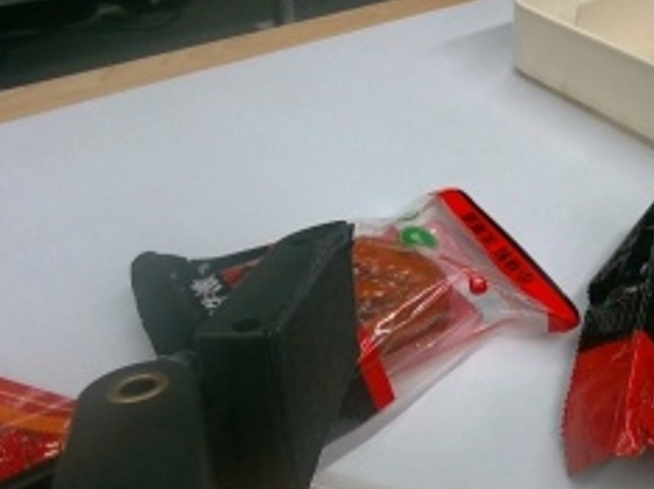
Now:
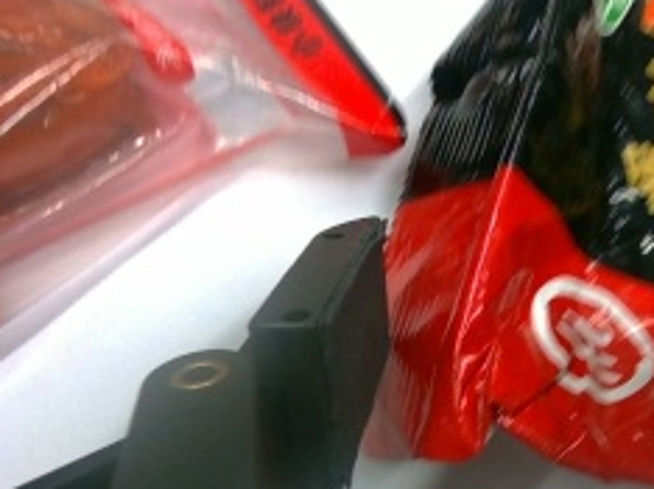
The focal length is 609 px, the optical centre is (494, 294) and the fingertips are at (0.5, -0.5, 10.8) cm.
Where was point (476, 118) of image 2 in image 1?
[616, 310]
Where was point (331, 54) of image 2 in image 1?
[537, 281]
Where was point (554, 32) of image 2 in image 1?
out of view
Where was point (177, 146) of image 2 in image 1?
[468, 324]
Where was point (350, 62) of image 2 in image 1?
[548, 285]
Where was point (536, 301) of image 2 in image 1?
out of view
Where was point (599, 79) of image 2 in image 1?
out of view
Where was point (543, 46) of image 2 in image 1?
[650, 274]
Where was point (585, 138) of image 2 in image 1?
out of view
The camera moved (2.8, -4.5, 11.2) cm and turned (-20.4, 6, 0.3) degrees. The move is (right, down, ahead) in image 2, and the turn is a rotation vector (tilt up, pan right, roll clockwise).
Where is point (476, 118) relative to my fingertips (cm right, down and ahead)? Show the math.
Match in image 1: (616, 310)
Lens distortion: small
With the camera's turn undone = (616, 310) rotated by (20.4, -6, -0.3) degrees = (555, 86)
Parallax in x = 555 - 476 = 79 px
Pixels from centre = 555 - 494 = 61 px
Depth = (focal length * move right - pixels from centre * move ahead) / parallax = (609 * 2.8 - 61 * 11.2) / 79 = (1705.2 - 683.2) / 79 = 1022 / 79 = 12.9 cm
Right of the camera = (x - centre x) * depth / focal length = (476 - 494) * 12.9 / 609 = -0.4 cm
Down from the camera = (y - centre y) * depth / focal length = (118 - 294) * 12.9 / 609 = -3.7 cm
Offset = (right, down, depth) - fingertips = (-0.4, -3.7, 12.9) - (0.5, -0.5, 10.8) = (-0.9, -3.2, 2.1) cm
Between the fingers? no
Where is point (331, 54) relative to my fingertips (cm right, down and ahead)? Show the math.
Match in image 1: (537, 281)
Lens distortion: small
With the camera's turn undone = (537, 281) rotated by (20.4, -6, -0.3) degrees = (473, 53)
Parallax in x = 473 - 331 = 142 px
Pixels from centre = 473 - 494 = -21 px
Depth = (focal length * move right - pixels from centre * move ahead) / parallax = (609 * 2.8 - (-21) * 11.2) / 142 = (1705.2 - (-235.2)) / 142 = 1940.4 / 142 = 13.7 cm
Right of the camera = (x - centre x) * depth / focal length = (331 - 494) * 13.7 / 609 = -3.7 cm
Down from the camera = (y - centre y) * depth / focal length = (54 - 294) * 13.7 / 609 = -5.4 cm
Offset = (right, down, depth) - fingertips = (-3.7, -5.4, 13.7) - (0.5, -0.5, 10.8) = (-4.2, -4.9, 2.9) cm
Between the fingers? no
